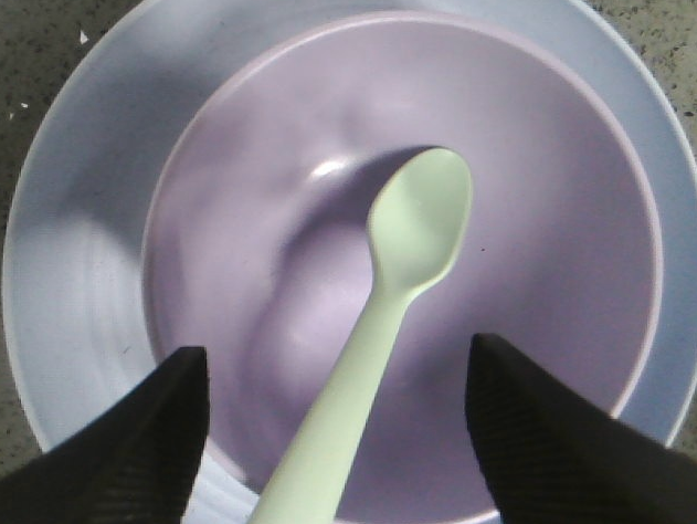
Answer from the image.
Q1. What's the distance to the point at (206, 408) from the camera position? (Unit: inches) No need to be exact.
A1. 5

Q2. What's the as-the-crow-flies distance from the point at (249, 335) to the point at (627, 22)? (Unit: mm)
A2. 178

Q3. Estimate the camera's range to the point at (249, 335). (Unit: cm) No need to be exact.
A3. 18

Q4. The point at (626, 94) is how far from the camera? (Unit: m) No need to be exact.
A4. 0.18

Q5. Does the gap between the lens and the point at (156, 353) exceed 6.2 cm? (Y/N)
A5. Y

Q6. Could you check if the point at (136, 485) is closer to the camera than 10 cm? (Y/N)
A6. Y

